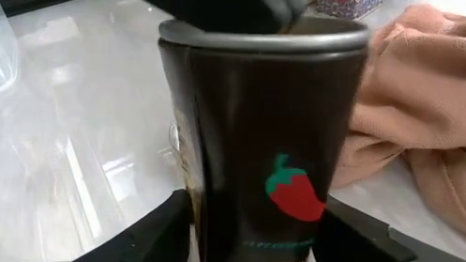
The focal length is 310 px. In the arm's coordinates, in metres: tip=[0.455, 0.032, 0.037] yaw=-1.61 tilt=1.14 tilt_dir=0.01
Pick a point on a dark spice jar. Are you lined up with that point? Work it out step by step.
Dark spice jar: pixel (264, 87)
Spot straight below the gripper: (253, 202)
Gap right in the picture ~ 0.004 m
Gap up in the picture ~ -0.014 m (measured in the arm's xy plane; from this camera angle, the point appears above the landing spot)
Picture right, in the arm's axes = (cos(yaw), sin(yaw)) = (cos(-1.61), sin(-1.61)) = (-0.039, -0.999)
Picture up, in the arm's axes = (-sin(yaw), cos(yaw)) = (0.999, -0.039)
Move = gap right * picture right + gap up * picture up = 0.004 * (-0.039, -0.999) + (-0.014) * (0.999, -0.039) = (-0.014, -0.003) m
New position = tip + move = (0.455, 0.032) + (-0.014, -0.003) = (0.441, 0.029) m
Length of the move = sqrt((-0.014)**2 + (-0.003)**2) = 0.014 m
Lined up (within 0.02 m)? 0.014 < 0.02, so yes
